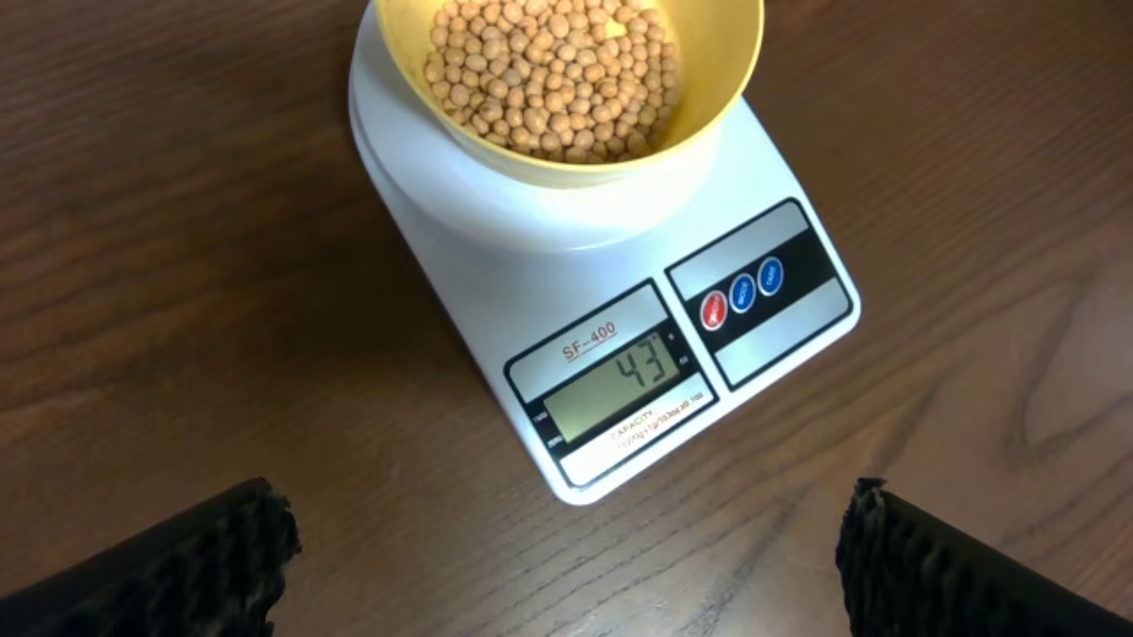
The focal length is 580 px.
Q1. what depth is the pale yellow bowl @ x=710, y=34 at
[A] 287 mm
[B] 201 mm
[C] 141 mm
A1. B

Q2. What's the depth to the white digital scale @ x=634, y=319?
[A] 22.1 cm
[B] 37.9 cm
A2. A

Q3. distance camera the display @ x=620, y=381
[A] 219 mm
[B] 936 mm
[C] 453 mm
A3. A

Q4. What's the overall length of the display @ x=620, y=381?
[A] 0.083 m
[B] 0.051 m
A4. B

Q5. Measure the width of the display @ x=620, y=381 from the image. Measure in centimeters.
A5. 1.8 cm.

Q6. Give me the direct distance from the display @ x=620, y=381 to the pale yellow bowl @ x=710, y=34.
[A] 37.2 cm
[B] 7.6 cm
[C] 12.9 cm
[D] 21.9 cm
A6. C

